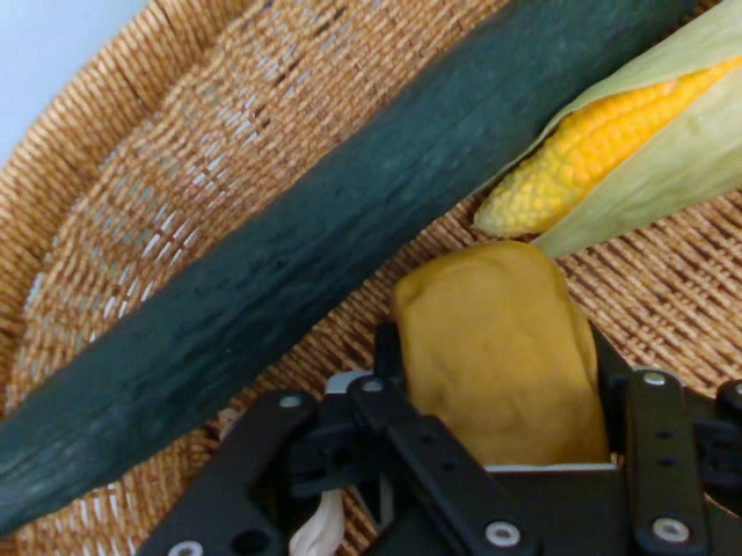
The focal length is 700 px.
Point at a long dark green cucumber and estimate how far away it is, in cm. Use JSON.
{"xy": [168, 365], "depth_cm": 17.4}
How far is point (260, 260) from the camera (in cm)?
18.7
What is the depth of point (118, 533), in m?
0.220
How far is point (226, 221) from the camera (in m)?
0.250
